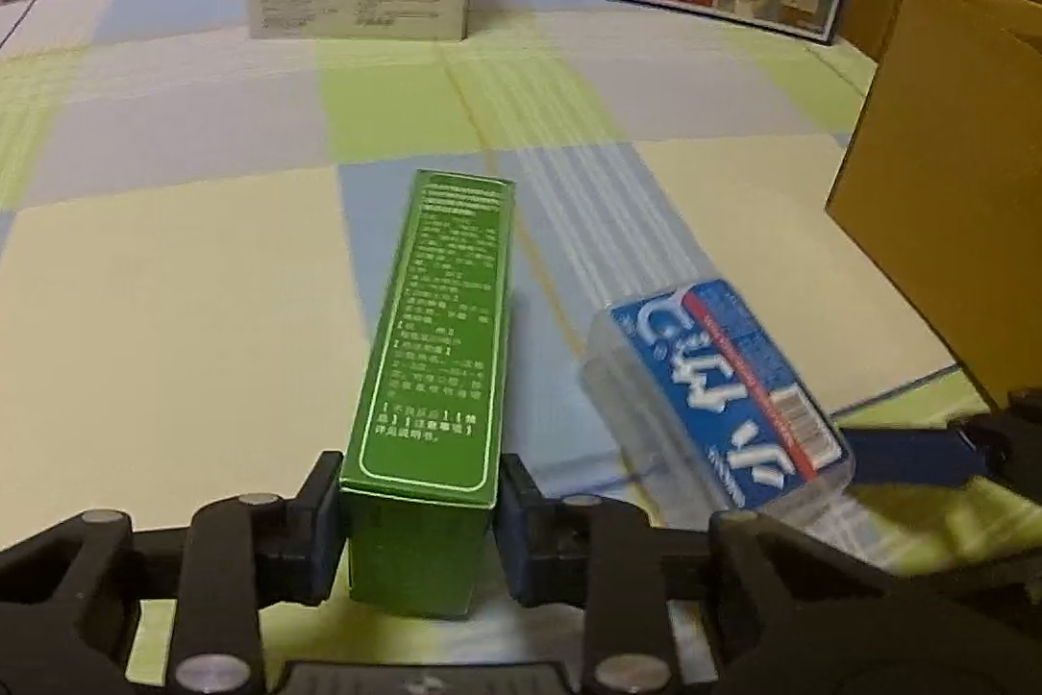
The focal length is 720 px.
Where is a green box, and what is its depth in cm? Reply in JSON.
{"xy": [424, 453], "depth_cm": 13.8}
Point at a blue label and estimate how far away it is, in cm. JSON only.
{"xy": [750, 418], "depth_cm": 18.8}
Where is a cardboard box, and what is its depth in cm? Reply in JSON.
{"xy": [1022, 175], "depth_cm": 19.8}
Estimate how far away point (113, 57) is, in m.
0.39
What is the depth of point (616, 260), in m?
0.28
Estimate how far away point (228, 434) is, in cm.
21.2
